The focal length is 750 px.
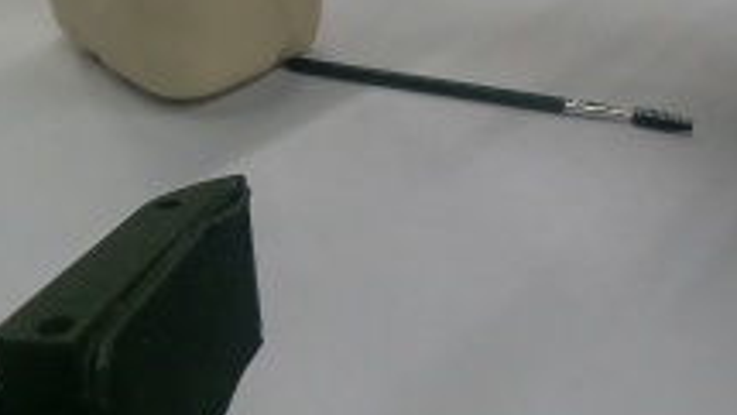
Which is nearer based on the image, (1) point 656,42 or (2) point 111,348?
(2) point 111,348

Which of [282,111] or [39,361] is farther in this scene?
[282,111]

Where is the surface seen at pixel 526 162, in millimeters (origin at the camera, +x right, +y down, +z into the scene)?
(61, -17, 280)

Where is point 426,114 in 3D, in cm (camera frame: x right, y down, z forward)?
(2.4, -3.7, 29.8)

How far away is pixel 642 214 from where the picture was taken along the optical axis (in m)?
0.262

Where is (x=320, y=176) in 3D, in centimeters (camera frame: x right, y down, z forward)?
(-1.5, -1.1, 26.6)

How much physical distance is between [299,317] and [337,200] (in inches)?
2.03

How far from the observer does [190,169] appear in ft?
0.865

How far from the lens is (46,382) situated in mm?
68

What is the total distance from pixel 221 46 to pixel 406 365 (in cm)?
13.3

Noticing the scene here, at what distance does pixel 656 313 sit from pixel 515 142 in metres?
0.092

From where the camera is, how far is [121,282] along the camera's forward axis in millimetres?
76

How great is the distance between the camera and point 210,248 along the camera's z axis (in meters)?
0.088

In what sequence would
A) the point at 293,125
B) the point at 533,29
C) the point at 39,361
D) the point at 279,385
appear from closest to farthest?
the point at 39,361 < the point at 279,385 < the point at 293,125 < the point at 533,29

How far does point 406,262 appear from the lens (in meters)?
0.238

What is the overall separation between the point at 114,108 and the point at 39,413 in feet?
0.754

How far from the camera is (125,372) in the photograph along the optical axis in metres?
0.072

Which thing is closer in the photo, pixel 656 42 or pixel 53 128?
pixel 53 128

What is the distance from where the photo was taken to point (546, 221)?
25.7 cm

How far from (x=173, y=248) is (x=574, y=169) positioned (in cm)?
22.1

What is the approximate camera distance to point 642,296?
0.233 m

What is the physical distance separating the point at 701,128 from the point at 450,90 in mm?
111

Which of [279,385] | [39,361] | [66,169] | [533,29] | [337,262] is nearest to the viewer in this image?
[39,361]
